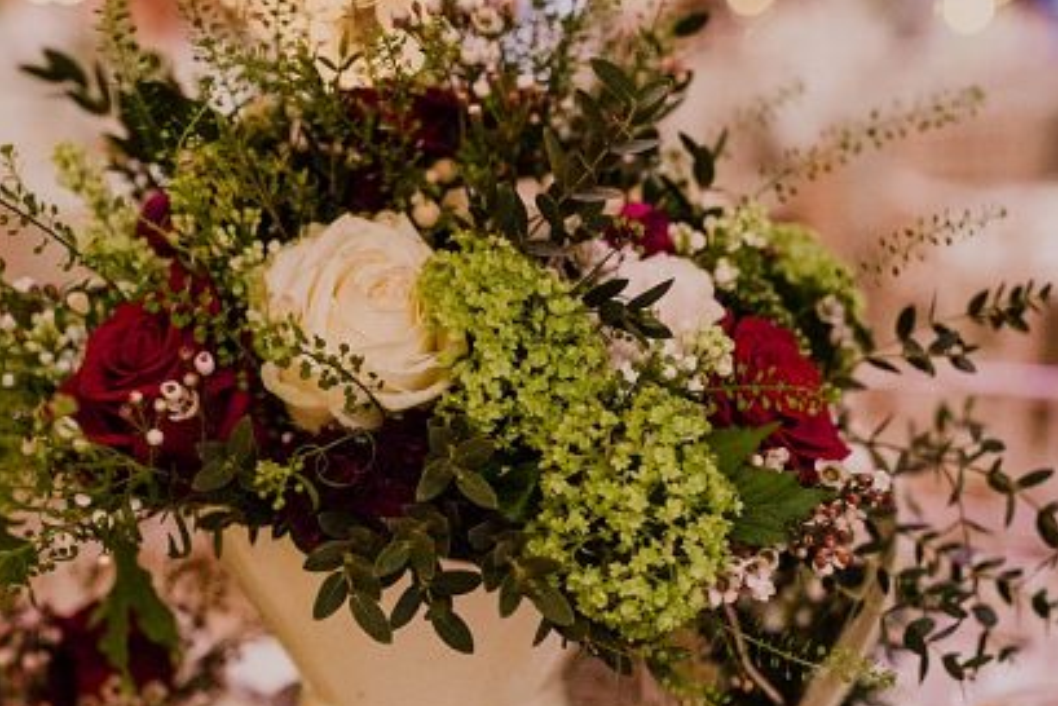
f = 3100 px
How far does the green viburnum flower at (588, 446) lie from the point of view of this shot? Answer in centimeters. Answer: About 98.9 cm from the camera.
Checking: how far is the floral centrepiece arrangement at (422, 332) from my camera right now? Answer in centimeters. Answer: Roughly 99.5 cm from the viewpoint.
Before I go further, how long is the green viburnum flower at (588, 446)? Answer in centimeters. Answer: around 14.0 cm
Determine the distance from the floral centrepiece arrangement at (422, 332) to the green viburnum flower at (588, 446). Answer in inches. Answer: Around 2.5 in, point to point.
